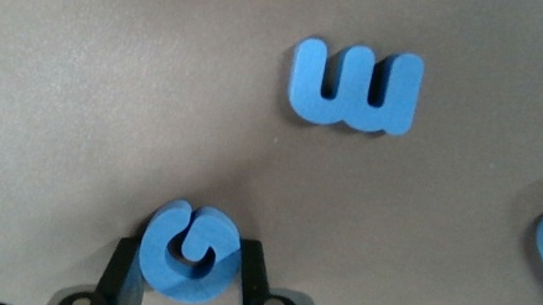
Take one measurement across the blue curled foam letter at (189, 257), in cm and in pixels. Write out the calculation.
Physical span ≈ 3.0 cm
Edges: (178, 301), (202, 207)
Span in the image = sqrt((202 - 178)^2 + (301 - 207)^2) = 97 px
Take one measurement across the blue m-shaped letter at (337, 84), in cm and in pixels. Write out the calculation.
Physical span ≈ 3.7 cm
Edges: (290, 77), (416, 97)
Span in the image = sqrt((416 - 290)^2 + (97 - 77)^2) = 128 px
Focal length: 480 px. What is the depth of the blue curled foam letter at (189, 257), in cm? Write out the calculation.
Distance from the camera = focal length * physical span / span in the image = 480 * 3.0 / 97 = 14.8 cm
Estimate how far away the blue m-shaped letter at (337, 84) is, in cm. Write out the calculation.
Distance from the camera = focal length * physical span / span in the image = 480 * 3.7 / 128 = 13.9 cm
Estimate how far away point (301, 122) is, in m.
0.149
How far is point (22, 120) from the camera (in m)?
0.153
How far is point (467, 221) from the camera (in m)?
0.152
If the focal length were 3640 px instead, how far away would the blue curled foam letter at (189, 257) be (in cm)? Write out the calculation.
Distance from the camera = focal length * physical span / span in the image = 3640 * 3.0 / 97 = 112.6 cm
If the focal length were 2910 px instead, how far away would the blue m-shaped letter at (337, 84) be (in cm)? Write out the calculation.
Distance from the camera = focal length * physical span / span in the image = 2910 * 3.7 / 128 = 84.1 cm
